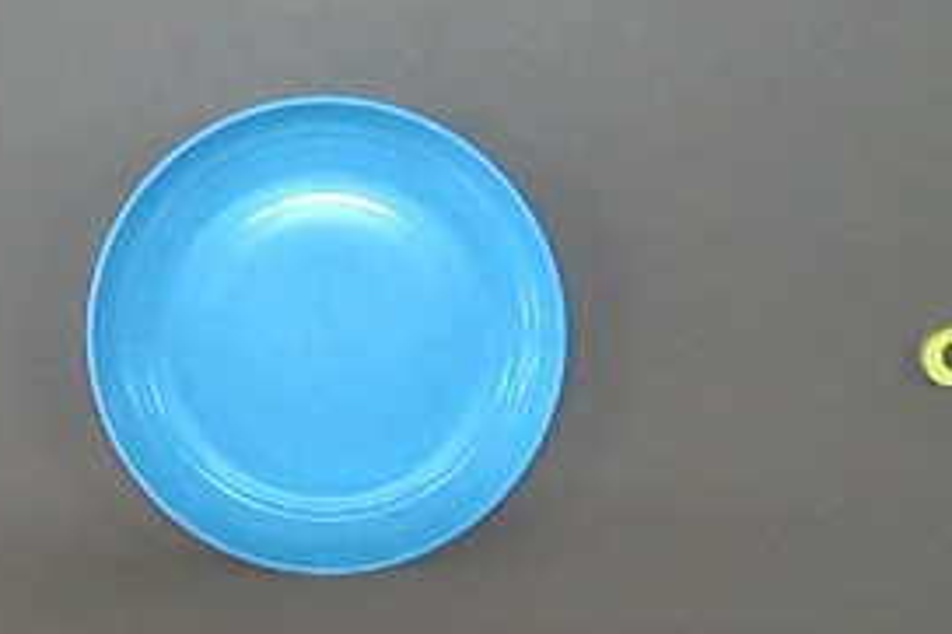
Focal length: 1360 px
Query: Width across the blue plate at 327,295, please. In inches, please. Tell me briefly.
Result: About 7.7 inches, judging by the image.
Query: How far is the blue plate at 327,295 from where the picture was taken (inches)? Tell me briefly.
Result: About 22.7 inches from the camera.
